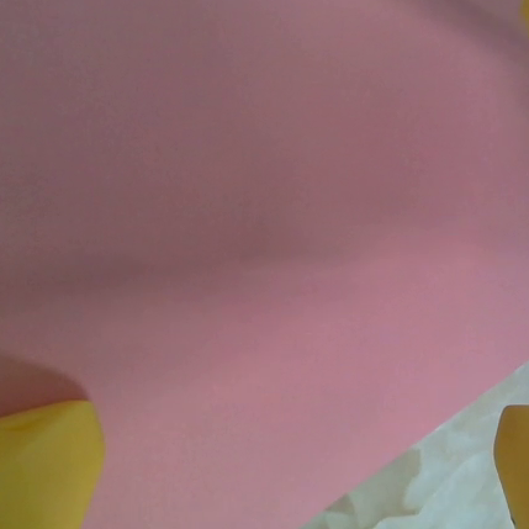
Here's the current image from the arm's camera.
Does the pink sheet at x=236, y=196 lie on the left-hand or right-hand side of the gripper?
I'm going with left.

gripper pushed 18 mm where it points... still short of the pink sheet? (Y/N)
Y.

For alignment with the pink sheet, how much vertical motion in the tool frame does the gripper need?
36 mm up in the tool frame.

